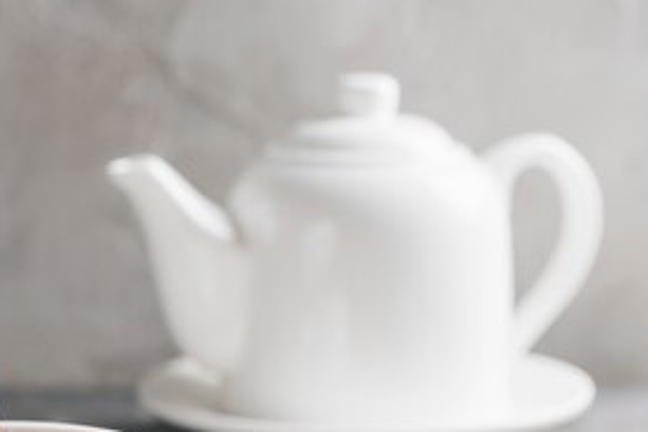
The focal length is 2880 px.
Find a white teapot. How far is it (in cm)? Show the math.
Location: (363, 268)
Edges: (159, 277), (595, 254)
Apparent size = √((595 - 159)² + (277 - 254)²) = 437 px
True size ≈ 13.8 cm
Depth = focal length · true size / apparent size = 2880 · 13.8 / 437 = 90.9 cm
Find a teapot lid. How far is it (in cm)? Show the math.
Location: (363, 128)
Edges: (268, 147), (440, 126)
Apparent size = √((440 - 268)² + (147 - 126)²) = 173 px
True size ≈ 5.5 cm
Depth = focal length · true size / apparent size = 2880 · 5.5 / 173 = 91.6 cm
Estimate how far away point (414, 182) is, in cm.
90.0
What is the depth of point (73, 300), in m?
1.064
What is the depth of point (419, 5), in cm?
102.7
